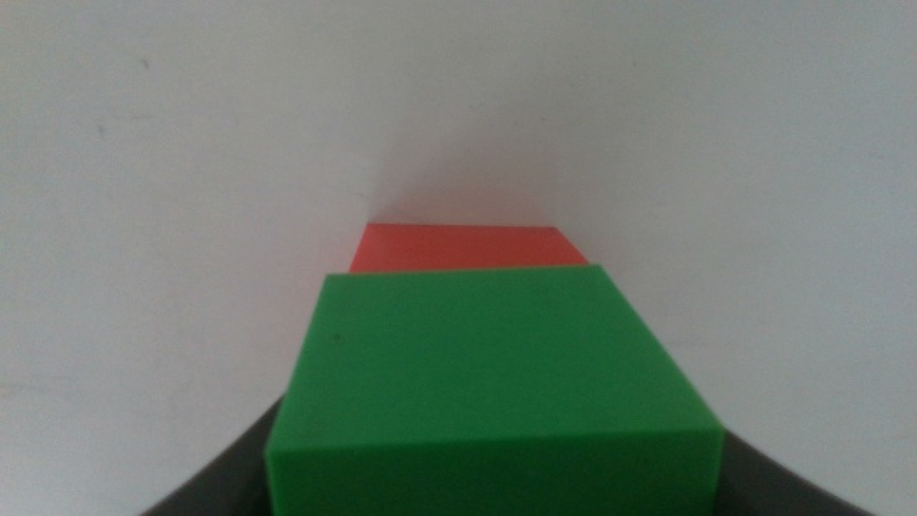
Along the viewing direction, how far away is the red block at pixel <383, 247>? Looks like 0.158 metres.
